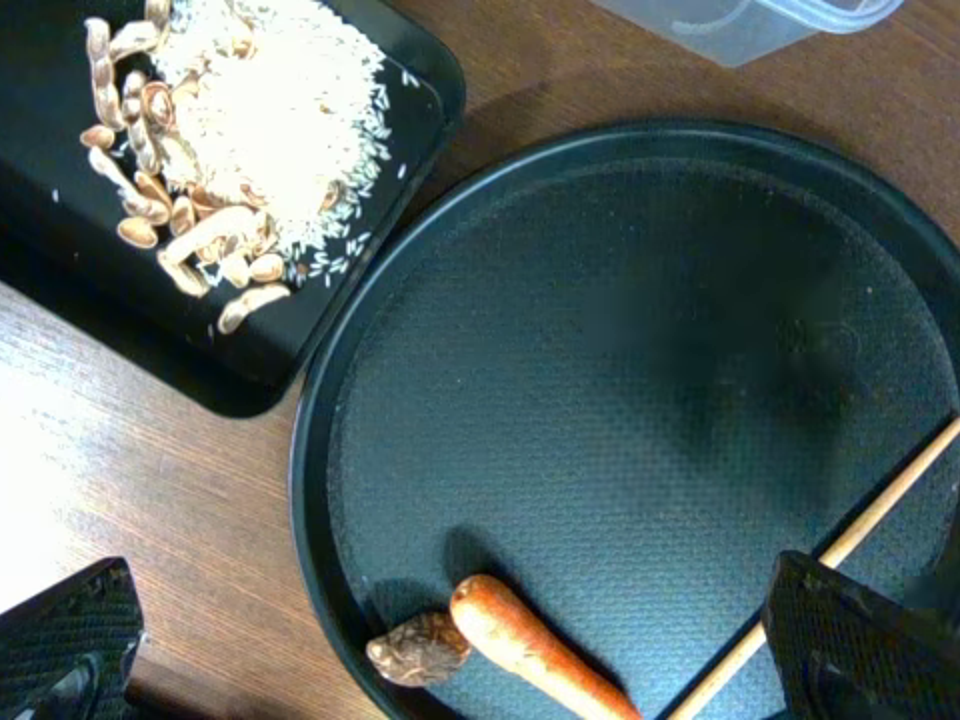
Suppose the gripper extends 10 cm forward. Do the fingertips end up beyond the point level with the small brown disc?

No

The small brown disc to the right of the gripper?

No

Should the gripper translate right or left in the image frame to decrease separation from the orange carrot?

right

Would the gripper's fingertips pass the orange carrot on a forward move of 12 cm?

No

